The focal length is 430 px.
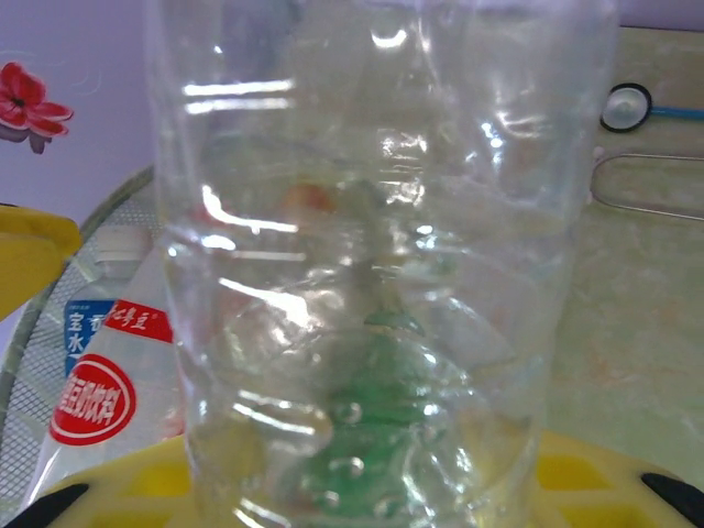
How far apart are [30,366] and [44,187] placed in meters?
0.401

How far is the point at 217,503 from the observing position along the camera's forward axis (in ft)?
0.211

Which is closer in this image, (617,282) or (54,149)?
(617,282)

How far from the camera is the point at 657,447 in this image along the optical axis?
0.336 meters

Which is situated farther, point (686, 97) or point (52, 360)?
point (686, 97)

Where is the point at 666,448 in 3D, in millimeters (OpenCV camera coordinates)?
(245, 144, 333)

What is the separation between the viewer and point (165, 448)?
0.075 metres

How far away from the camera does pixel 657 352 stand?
0.356 metres

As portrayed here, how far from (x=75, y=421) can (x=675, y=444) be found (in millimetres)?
406

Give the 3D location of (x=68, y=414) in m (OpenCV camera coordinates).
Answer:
(-0.122, 0.064, 0.181)

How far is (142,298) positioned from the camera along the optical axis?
0.205 m

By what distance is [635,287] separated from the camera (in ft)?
1.240

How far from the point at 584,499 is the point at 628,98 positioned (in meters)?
0.464

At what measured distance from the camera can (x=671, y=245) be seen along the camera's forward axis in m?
0.377

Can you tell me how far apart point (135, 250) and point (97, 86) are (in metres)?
0.427

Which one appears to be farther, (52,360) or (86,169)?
(86,169)

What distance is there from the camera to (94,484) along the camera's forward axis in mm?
64
